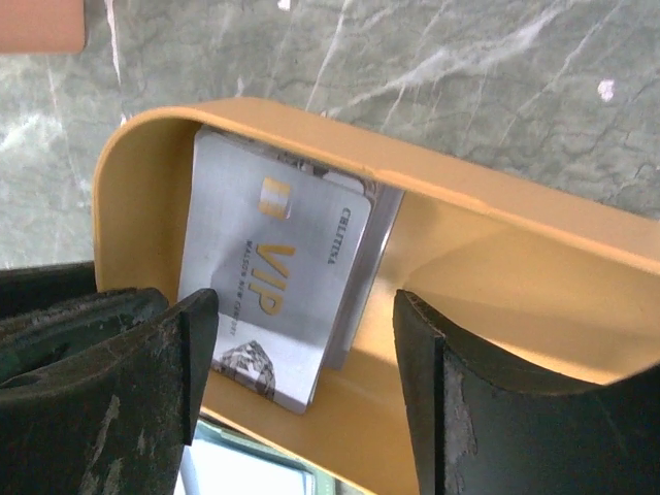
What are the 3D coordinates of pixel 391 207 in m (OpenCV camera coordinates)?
(0.019, -0.012, 0.137)

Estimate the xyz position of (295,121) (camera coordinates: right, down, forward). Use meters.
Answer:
(-0.009, -0.034, 0.121)

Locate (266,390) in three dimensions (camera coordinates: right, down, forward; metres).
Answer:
(-0.022, 0.049, 0.153)

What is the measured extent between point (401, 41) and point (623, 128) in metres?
0.06

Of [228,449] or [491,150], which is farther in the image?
[228,449]

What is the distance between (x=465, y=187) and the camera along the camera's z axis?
9.7 cm

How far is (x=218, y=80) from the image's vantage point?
6.02 inches

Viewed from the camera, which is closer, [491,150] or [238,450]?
[491,150]

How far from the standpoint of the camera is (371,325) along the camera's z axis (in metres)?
0.17

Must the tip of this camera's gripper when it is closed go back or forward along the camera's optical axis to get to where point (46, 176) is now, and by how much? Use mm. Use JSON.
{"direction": "forward", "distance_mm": 52}

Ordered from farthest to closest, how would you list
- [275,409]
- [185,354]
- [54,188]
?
[54,188]
[275,409]
[185,354]

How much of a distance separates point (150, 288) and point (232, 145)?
0.07m

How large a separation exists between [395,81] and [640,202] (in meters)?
0.07

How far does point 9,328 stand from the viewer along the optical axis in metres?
0.12

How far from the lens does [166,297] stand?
16.3cm

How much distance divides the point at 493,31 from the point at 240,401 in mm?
138

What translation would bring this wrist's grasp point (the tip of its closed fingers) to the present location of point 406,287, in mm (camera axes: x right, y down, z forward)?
(35, -4, 7)

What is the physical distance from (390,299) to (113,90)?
0.432ft

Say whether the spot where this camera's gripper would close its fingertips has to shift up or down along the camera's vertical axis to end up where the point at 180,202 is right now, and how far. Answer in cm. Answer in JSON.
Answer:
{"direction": "up", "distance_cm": 3.3}

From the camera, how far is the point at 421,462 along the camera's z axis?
0.353 ft

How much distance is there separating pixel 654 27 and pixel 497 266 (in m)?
0.07

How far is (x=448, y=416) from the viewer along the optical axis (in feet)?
0.27

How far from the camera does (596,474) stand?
0.147 feet

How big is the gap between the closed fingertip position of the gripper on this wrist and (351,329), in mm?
24

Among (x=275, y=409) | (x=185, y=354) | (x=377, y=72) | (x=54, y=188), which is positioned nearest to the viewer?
(x=185, y=354)

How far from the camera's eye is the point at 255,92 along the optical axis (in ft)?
0.49
